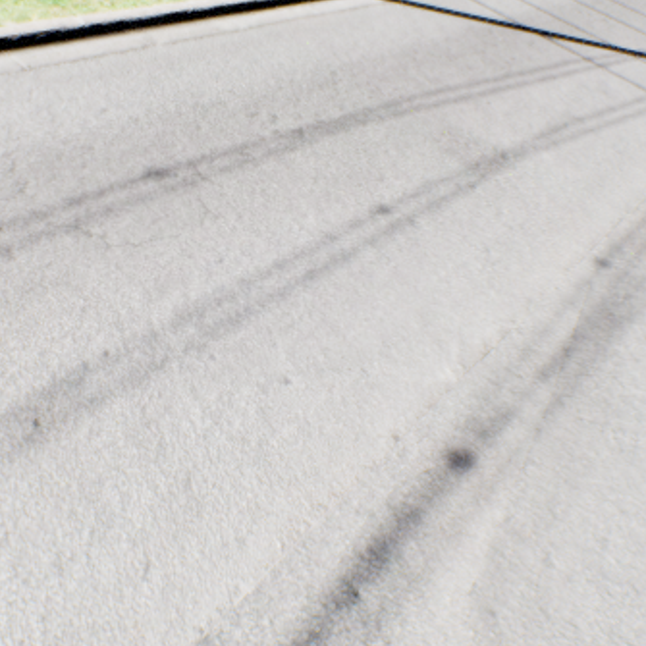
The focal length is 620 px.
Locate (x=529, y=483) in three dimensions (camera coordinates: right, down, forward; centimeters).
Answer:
(105, 81, 365)

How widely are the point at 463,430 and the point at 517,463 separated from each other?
12.3 inches

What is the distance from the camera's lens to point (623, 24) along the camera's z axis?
35.6ft

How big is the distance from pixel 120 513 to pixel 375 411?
1485 millimetres

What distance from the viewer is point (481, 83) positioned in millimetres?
7224

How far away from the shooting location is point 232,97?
17.4ft

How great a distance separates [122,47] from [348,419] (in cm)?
407

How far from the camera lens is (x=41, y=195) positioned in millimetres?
3721

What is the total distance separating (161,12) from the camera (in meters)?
5.71

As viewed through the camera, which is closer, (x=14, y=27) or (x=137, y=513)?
(x=137, y=513)

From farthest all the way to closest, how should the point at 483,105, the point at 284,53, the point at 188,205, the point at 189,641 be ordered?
the point at 483,105 → the point at 284,53 → the point at 188,205 → the point at 189,641

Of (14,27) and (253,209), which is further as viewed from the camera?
(14,27)

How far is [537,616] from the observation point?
3.17m

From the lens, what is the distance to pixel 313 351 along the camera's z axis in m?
3.70

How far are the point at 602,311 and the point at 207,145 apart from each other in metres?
3.20

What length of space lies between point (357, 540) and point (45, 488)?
1434mm

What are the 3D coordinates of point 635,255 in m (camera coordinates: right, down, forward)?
(2.56, -0.62, 5.67)

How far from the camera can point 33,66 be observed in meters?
4.62

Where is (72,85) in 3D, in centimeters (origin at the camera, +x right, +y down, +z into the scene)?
(-206, -195, 462)

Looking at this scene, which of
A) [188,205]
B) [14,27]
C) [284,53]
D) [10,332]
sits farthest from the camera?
[284,53]

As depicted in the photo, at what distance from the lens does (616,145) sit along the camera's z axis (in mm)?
7151

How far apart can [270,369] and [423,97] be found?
422cm
